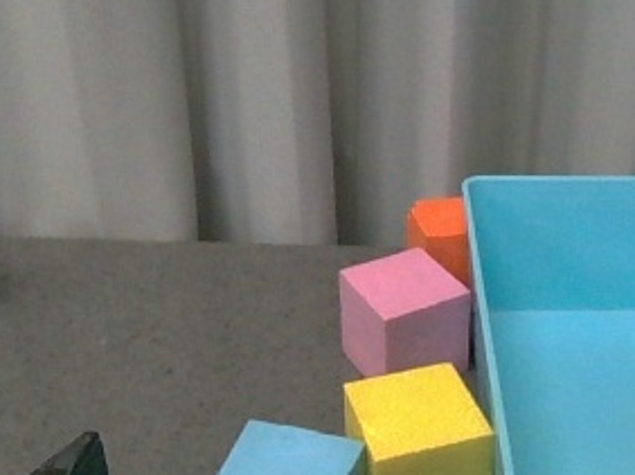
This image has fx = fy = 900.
viewer distance to the spot at pixel (185,307) ... 636mm
deeper of the spot at pixel (278,419) and the spot at pixel (361,257) ... the spot at pixel (361,257)
3D distance between the spot at pixel (131,395) and the spot at pixel (602,437) ... 280mm
the spot at pixel (131,395) depth (from camera) ... 554mm
lens-to-spot at pixel (3,325) distance ... 626mm
depth to the spot at pixel (242,194) ... 723mm
distance from the spot at pixel (278,419) to the spot at pixel (242,194) ... 245mm
depth of the spot at pixel (602,437) ... 495mm
